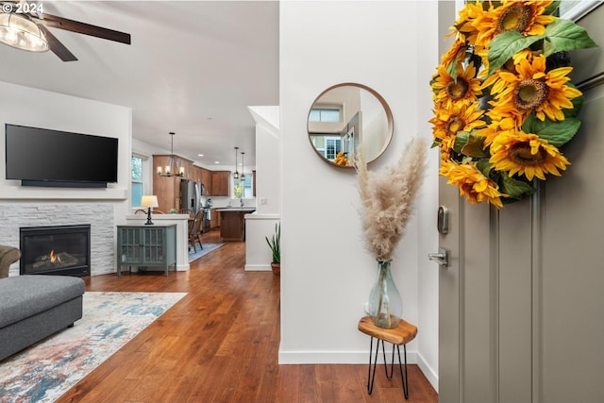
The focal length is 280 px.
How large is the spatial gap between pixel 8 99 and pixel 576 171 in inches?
215

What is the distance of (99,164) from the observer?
4191mm

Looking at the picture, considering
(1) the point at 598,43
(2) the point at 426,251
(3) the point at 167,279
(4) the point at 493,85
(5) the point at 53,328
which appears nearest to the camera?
(1) the point at 598,43

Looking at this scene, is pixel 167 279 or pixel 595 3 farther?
pixel 167 279

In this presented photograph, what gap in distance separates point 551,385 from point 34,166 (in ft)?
17.3

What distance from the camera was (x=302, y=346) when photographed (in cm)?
186

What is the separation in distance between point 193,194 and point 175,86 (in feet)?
17.7

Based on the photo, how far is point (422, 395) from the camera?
1556mm

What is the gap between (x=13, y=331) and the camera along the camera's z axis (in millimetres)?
1925

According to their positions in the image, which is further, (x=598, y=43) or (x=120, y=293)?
(x=120, y=293)

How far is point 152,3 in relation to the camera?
7.22ft

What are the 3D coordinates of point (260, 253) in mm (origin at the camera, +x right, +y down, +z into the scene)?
(-697, 861, 4629)

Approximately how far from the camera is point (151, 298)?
321cm

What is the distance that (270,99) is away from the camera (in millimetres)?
4117

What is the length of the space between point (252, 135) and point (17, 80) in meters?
3.65

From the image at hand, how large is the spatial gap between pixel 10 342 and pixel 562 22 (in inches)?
123

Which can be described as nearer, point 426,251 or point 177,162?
point 426,251

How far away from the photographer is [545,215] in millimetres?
608

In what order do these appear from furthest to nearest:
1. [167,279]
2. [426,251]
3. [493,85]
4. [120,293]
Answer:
[167,279], [120,293], [426,251], [493,85]

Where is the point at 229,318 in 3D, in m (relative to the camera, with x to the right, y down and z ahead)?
(-0.69, 1.12, 2.66)

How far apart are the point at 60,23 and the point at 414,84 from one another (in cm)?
246

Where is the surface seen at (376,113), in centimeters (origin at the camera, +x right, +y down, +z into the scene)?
(49, -58, 184)

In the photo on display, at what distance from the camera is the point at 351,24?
184 centimetres
